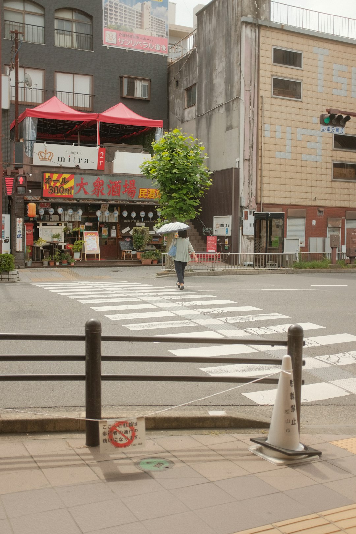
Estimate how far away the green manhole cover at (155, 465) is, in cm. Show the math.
Endpoints: (135, 464), (174, 464)
True size ≈ 30.2 cm
Size in the image = 174 - 135 = 39 px
Focal length ≈ 530 px
Distance from the camera = focal length × true size / size in the image = 530 × 30.2 / 39 = 410.4 cm
